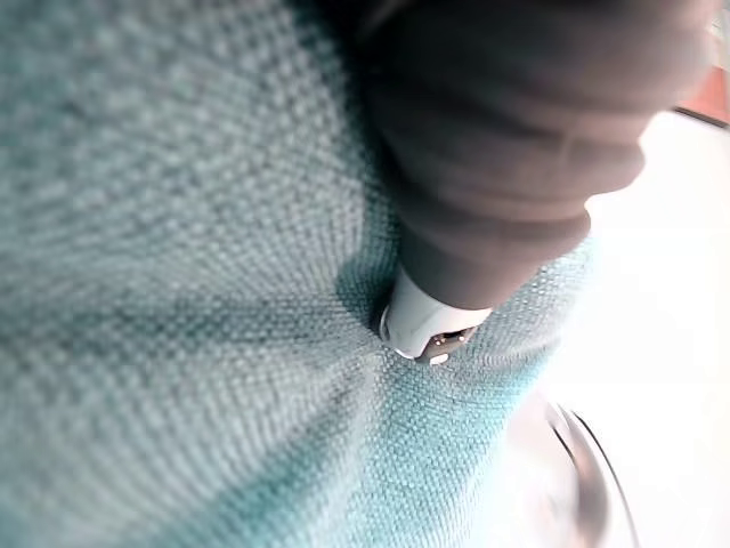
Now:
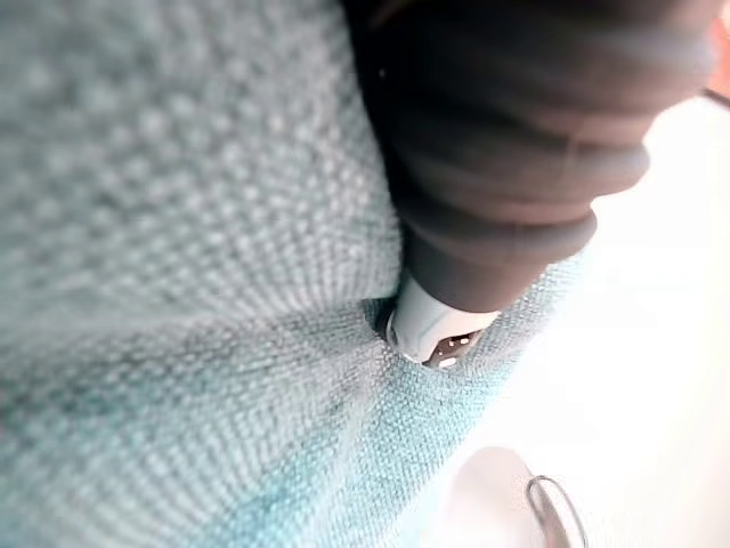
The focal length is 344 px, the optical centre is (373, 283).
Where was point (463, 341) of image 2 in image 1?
on the gripper
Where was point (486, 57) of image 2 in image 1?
on the gripper
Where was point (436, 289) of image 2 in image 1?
on the gripper
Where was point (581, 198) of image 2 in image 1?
on the gripper
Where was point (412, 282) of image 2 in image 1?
on the gripper
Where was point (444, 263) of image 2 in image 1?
on the gripper
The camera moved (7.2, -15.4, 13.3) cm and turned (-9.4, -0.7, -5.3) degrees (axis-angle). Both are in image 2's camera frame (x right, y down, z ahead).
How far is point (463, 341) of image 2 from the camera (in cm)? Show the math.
Match in image 1: it moves with the camera, so can't triangulate
Depth ≈ 8.1 cm
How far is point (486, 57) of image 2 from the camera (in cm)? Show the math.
Match in image 1: it moves with the camera, so can't triangulate
Depth ≈ 4.7 cm
